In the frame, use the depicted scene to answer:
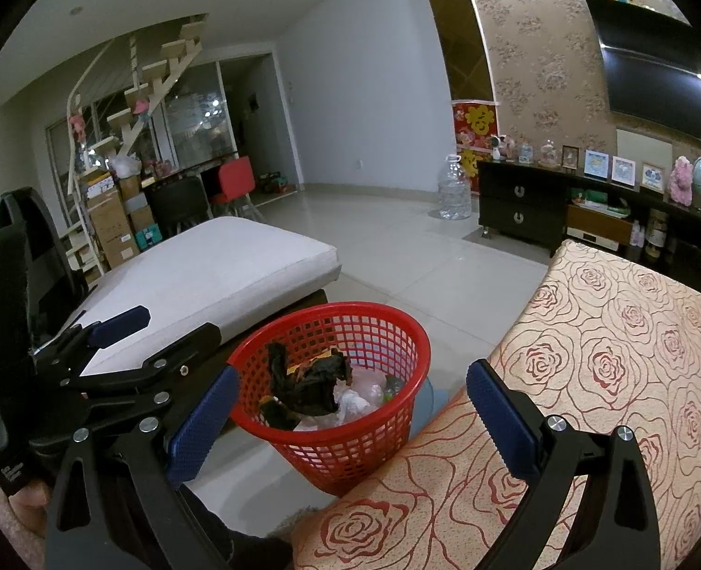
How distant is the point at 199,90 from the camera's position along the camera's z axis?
8.271 ft

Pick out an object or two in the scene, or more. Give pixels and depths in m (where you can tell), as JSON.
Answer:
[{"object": "grey-cushioned sofa", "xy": [208, 270], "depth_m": 0.616}, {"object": "rose-patterned cloth", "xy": [609, 381]}, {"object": "red plastic basket", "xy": [397, 427], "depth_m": 0.225}, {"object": "crumpled black bag", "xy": [310, 385], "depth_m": 0.251}]

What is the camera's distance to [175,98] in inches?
93.61

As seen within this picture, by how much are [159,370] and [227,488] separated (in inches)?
26.52

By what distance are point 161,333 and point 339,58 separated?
112.73 inches

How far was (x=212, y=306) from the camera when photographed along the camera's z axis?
48.8 cm

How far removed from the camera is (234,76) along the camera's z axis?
3.293m

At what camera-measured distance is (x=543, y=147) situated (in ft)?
3.392

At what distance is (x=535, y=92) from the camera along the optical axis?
1114 millimetres

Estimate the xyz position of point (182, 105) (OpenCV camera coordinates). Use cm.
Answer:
(-201.7, -215.2, 247.6)

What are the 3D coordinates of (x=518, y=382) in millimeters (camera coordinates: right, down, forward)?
(185, 107, 261)

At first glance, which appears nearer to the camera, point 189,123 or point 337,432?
point 337,432

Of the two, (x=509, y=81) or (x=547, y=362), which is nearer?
(x=547, y=362)

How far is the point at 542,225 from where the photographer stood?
1.148 meters

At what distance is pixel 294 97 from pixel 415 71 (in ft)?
6.275

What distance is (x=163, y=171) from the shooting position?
86.65 inches

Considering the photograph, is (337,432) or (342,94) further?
(342,94)

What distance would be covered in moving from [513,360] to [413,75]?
2219 mm
